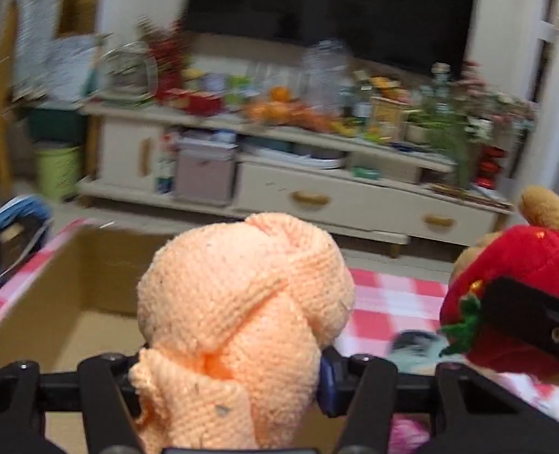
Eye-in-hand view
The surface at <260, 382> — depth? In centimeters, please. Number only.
10.1
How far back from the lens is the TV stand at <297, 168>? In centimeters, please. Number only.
137.9
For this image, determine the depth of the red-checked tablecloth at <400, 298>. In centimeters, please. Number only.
48.2
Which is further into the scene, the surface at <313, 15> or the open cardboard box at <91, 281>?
surface at <313, 15>
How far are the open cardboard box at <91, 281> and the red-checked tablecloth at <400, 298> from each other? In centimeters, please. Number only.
35.5
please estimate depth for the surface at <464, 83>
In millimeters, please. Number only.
1471
